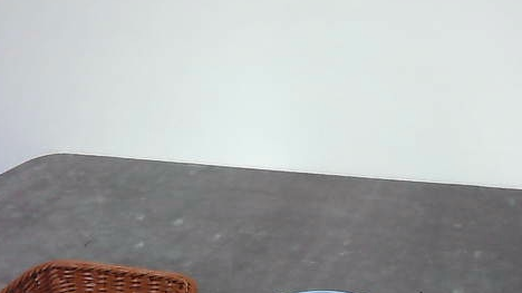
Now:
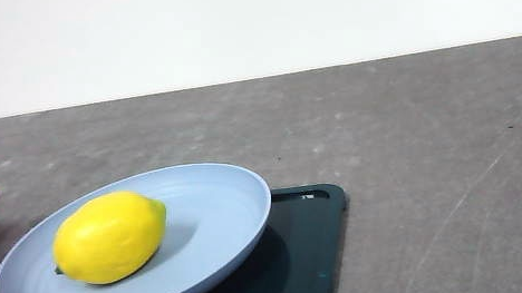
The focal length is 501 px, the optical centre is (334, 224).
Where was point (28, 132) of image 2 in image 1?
[195, 188]
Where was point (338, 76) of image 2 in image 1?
[477, 200]
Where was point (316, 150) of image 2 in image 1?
out of view
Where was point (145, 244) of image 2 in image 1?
out of view
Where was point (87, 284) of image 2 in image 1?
out of view
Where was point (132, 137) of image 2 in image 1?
[287, 224]
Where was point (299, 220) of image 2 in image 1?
out of view
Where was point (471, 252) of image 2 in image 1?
out of view
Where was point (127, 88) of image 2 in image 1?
[282, 163]
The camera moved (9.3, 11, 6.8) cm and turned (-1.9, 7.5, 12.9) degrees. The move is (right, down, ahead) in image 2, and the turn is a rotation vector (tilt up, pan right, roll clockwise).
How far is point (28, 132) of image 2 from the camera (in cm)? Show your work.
Match in image 1: (195, 188)
Lens distortion: small
With the camera's turn undone = (195, 188) rotated by (1.9, -7.5, -12.9) degrees = (115, 210)
Parallax in x = 115 - 28 = 87 px
Pixels from centre = 115 - 334 = -219 px
Depth = (focal length · move right - pixels from centre · move ahead) / parallax = (501 · 9.3 - (-219) · 6.8) / 87 = (4659.3 - (-1489.2)) / 87 = 6148.5 / 87 = 70.7 cm
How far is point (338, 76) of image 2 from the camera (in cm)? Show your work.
Match in image 1: (477, 200)
Lens distortion: small
With the camera's turn undone = (477, 200) rotated by (1.9, -7.5, -12.9) degrees = (399, 161)
Parallax in y = 161 - 76 = 85 px
Pixels from centre = 161 - 224 = -63 px
Depth = (focal length · move down - pixels from centre · move ahead) / parallax = (501 · 11 - (-63) · 6.8) / 85 = (5511 - (-428.4)) / 85 = 5939.4 / 85 = 69.9 cm
